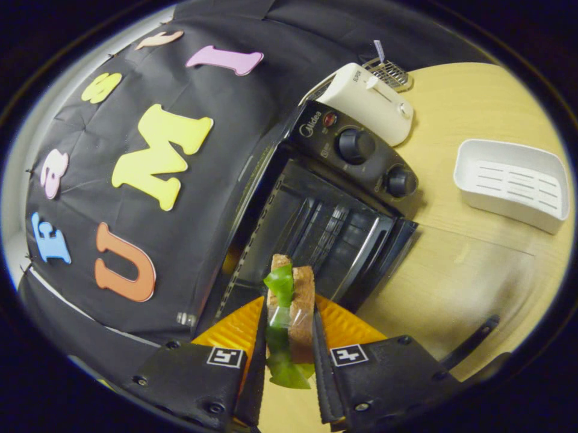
- If I'm looking through this camera, how far away is the white toaster at (369, 102) in centimeters? Number only.
= 23.8
- Need to know the nearer one: point (374, 141) or the sandwich at (289, 300).
= sandwich at (289, 300)
- Could you tell me how far apart the sandwich at (289, 300) and point (173, 226) really are in centimeters? Number only.
= 59.7
- Looking at this photo, what's the depth of point (385, 302) in centimeters? Number only.
= 21.2
